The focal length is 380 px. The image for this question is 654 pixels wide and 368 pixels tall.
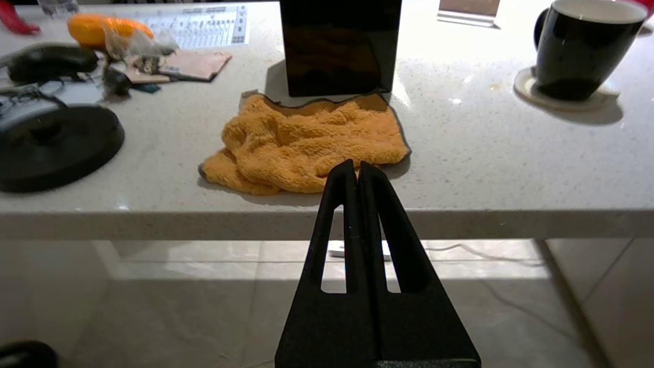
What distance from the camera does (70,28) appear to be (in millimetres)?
527

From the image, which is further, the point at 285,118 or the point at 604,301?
the point at 604,301

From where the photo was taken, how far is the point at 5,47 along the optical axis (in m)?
0.576

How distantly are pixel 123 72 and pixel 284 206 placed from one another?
328 mm

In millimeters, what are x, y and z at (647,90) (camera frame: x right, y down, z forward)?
(397, -116, 475)

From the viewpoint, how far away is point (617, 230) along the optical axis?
0.333 metres

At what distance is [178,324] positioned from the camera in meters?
1.171

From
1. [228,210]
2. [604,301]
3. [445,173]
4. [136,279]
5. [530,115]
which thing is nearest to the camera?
[228,210]

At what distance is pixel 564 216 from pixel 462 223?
0.286 feet

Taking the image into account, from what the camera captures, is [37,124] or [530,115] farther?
[530,115]

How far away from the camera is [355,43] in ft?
1.407

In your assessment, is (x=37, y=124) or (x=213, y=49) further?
(x=213, y=49)

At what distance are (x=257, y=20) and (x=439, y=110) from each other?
1.258 ft

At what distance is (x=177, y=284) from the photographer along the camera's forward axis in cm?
126.8

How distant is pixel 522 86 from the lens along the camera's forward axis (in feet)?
1.626

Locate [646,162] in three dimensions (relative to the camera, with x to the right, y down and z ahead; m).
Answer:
(0.313, -0.021, 0.373)

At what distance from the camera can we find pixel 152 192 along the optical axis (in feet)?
1.119

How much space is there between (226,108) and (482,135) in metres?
0.295

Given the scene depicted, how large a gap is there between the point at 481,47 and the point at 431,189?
0.346 m

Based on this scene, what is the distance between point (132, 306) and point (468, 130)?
1206mm

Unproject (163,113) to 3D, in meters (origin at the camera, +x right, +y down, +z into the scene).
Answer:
(-0.187, -0.080, 0.440)

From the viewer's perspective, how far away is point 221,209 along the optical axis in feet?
1.062

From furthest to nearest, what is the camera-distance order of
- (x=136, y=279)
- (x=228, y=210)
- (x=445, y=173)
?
1. (x=136, y=279)
2. (x=445, y=173)
3. (x=228, y=210)
